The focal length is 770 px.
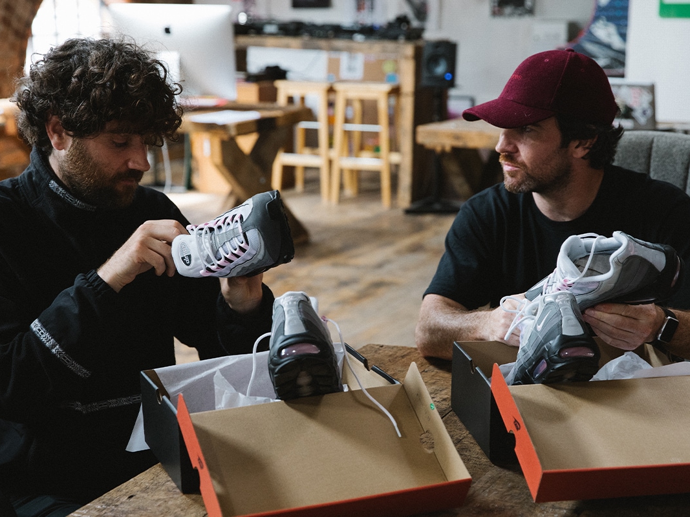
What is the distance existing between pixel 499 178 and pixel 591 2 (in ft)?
7.41

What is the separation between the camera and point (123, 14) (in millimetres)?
3813

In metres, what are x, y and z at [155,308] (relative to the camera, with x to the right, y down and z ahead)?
(-0.34, 0.09, 1.38)

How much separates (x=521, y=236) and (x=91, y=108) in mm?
877

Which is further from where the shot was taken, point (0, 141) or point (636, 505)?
point (0, 141)

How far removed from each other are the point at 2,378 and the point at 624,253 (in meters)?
0.88

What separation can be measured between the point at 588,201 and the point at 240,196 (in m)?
2.97

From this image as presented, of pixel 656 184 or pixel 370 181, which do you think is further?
pixel 370 181

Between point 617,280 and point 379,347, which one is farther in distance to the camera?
point 379,347

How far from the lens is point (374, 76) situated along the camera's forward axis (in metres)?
6.56

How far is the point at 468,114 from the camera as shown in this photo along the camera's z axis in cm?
167

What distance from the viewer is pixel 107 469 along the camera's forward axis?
1.23m

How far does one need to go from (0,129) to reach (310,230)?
2.73 metres

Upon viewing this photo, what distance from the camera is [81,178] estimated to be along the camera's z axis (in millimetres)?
1291

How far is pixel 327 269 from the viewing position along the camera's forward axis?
4273mm

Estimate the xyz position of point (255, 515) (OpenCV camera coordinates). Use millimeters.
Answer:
(-89, 257, 764)

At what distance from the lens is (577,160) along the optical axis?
1574 mm

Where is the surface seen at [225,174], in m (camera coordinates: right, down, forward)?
(-0.66, -0.46, 4.20)

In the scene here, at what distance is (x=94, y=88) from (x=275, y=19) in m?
6.15

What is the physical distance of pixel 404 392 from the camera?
96 centimetres

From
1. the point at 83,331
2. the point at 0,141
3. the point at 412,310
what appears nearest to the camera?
the point at 83,331

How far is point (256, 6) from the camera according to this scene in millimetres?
8092

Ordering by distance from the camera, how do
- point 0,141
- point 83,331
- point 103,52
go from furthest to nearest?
point 0,141 → point 103,52 → point 83,331
